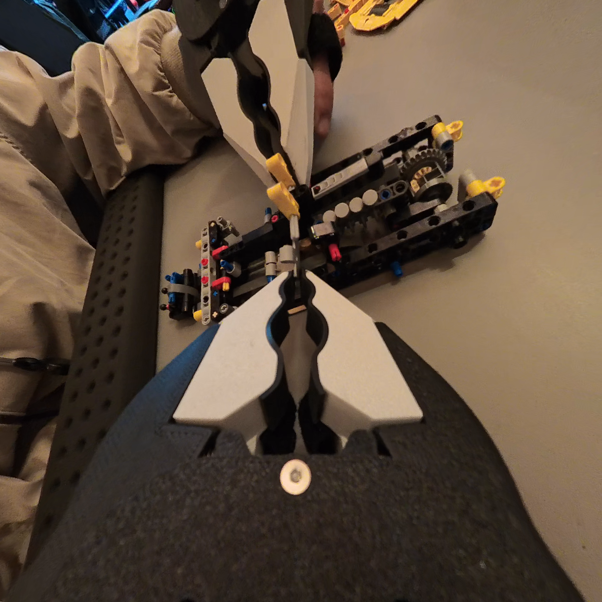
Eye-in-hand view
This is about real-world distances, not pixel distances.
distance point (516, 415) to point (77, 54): 20.7 inches
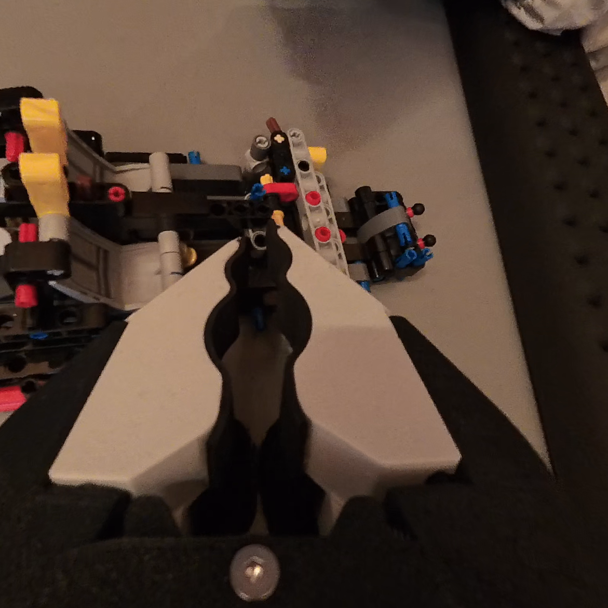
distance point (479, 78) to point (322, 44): 3.9 inches
